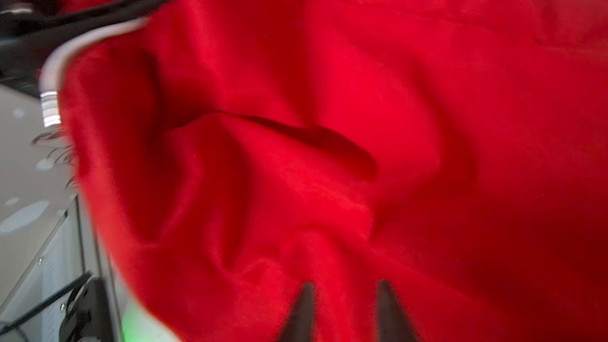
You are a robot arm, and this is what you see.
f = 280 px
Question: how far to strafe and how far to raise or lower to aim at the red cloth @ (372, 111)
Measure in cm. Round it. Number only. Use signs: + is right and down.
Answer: (2, -2)

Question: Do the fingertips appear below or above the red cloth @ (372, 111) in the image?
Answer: below

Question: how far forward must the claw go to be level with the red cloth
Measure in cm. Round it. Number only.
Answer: 11

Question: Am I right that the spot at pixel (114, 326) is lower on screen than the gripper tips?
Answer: yes

